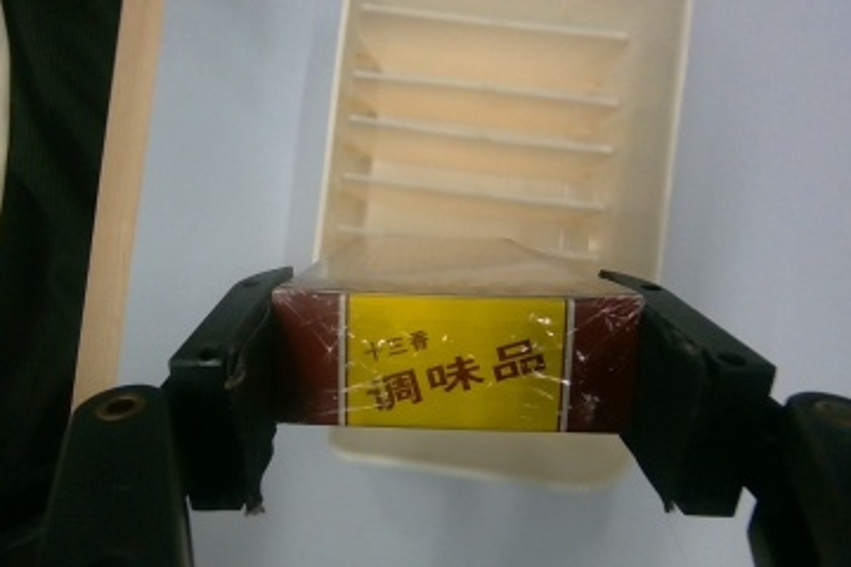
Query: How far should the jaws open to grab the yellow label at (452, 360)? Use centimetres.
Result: roughly 2.1 cm
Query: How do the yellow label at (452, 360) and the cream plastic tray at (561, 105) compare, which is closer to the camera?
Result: The yellow label is nearer the lens.
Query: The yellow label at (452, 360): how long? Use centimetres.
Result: It measures roughly 3.4 cm.
